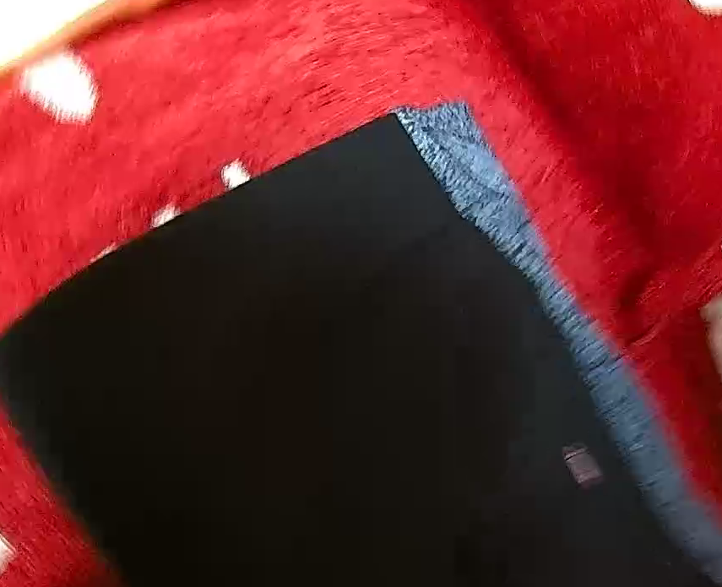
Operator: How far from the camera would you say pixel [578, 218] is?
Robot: about 11.4 in
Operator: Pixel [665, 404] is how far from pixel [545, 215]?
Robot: about 6.4 in
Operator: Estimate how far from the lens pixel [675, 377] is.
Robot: about 12.3 in
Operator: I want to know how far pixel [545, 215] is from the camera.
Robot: about 10.5 in
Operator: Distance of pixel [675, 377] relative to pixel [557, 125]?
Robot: about 7.4 in
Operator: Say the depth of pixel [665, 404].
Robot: about 12.1 in
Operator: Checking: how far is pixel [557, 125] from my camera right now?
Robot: about 11.6 in
